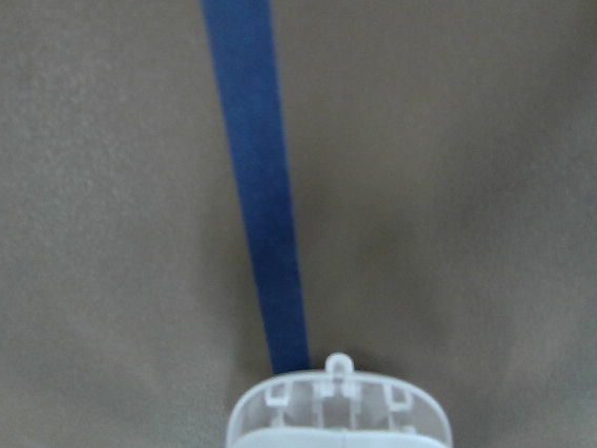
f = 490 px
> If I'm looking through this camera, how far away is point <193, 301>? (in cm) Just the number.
11
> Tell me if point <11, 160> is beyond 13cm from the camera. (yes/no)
No.
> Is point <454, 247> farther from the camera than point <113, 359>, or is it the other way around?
point <113, 359>
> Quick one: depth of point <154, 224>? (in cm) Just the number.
10
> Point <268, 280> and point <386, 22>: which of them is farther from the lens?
point <268, 280>
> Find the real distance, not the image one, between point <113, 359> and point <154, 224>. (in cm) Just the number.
5
